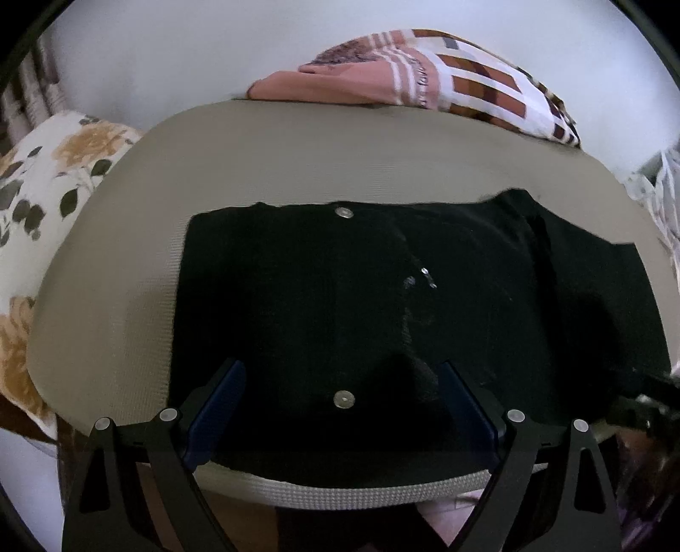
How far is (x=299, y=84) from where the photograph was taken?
1.142 ft

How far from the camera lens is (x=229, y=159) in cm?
27.9

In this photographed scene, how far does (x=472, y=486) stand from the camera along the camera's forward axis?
0.110m

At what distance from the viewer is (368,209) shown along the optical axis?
6.64 inches

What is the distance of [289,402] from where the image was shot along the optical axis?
121mm

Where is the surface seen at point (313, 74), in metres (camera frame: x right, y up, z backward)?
(-0.045, 0.357, -0.330)

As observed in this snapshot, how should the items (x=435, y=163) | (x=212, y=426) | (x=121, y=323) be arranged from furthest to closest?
1. (x=435, y=163)
2. (x=121, y=323)
3. (x=212, y=426)

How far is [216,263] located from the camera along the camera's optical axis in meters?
0.141

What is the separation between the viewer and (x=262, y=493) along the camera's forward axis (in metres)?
0.114

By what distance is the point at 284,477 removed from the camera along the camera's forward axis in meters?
0.104

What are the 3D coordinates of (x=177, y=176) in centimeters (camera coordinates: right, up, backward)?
(-21.1, 14.5, -26.8)

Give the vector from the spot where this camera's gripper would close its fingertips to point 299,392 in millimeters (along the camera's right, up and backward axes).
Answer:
(-21, -19, 6)

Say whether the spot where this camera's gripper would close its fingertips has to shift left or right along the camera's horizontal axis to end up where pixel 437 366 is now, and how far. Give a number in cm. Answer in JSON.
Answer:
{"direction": "right", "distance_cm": 5.5}

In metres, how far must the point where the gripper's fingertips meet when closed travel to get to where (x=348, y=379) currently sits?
0.014

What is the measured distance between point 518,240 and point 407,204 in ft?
0.335

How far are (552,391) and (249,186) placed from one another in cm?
32.9

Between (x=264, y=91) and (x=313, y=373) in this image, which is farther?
(x=264, y=91)

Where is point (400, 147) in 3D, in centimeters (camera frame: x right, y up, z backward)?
(7.5, 17.6, -28.9)

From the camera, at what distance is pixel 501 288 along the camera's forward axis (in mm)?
164

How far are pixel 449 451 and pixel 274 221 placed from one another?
0.554 feet

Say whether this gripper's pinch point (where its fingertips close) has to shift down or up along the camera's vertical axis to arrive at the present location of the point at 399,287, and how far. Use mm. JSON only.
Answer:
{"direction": "up", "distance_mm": 35}

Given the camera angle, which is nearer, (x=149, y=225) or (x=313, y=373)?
(x=313, y=373)

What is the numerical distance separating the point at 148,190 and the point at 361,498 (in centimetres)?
39.0

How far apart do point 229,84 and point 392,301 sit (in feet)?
2.206

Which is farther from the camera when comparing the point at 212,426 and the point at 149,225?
the point at 149,225

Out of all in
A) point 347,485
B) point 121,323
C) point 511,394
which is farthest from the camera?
point 121,323

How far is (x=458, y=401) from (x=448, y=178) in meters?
0.253
